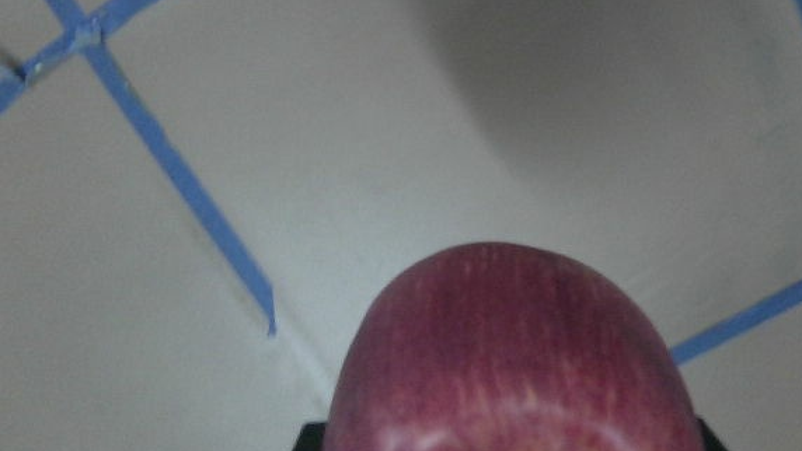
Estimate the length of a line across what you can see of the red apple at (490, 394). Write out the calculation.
Physical size ≈ 7.4 cm
Edge pixels: (335, 394), (686, 394)
Size in the image = 686 - 335 = 351 px
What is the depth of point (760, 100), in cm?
25.4
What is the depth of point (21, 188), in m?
0.266
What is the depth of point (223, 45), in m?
0.250
